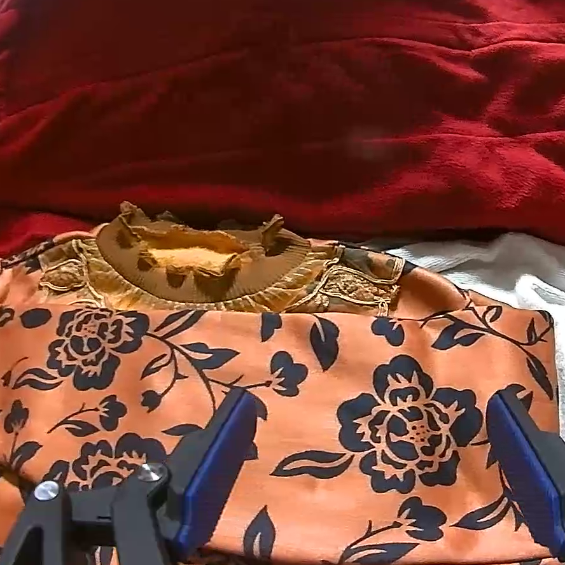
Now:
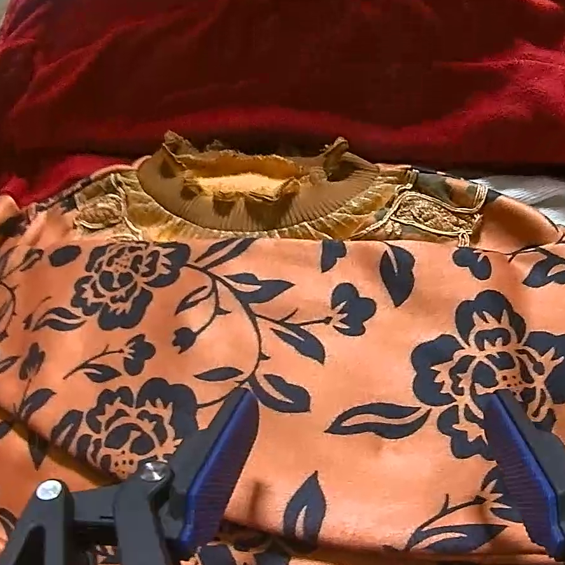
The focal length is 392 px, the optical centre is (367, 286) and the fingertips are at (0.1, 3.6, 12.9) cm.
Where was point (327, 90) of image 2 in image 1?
[265, 166]
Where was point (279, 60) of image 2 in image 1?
[221, 135]
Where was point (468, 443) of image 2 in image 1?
[385, 481]
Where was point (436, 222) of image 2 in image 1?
[358, 293]
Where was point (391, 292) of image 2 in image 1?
[320, 358]
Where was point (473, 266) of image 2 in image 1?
[388, 334]
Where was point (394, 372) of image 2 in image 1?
[324, 425]
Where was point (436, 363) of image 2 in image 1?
[357, 417]
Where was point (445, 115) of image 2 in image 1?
[369, 189]
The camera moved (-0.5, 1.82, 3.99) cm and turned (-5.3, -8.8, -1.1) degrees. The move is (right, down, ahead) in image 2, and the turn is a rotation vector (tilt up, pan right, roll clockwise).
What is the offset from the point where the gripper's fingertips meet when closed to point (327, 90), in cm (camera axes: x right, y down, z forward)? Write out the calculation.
Same point in image 1: (265, 166)
Lens distortion: too large to triangulate
Depth ~ 27.1 cm
Right of the camera ~ -3.0 cm
Down from the camera ~ -14.9 cm
From the fingertips = (right, down, depth) - fingertips = (-3.0, -14.9, 27.1) - (0.1, 3.6, 12.9) = (-3.1, -18.5, 14.2) cm
Between the fingers? no
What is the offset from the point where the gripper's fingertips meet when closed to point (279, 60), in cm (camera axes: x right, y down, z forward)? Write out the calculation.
Same point in image 1: (221, 135)
Lens distortion: too large to triangulate
Depth ~ 26.8 cm
Right of the camera ~ -7.1 cm
Down from the camera ~ -17.9 cm
From the fingertips = (right, down, depth) - fingertips = (-7.1, -17.9, 26.8) - (0.1, 3.6, 12.9) = (-7.2, -21.5, 13.9) cm
Between the fingers? no
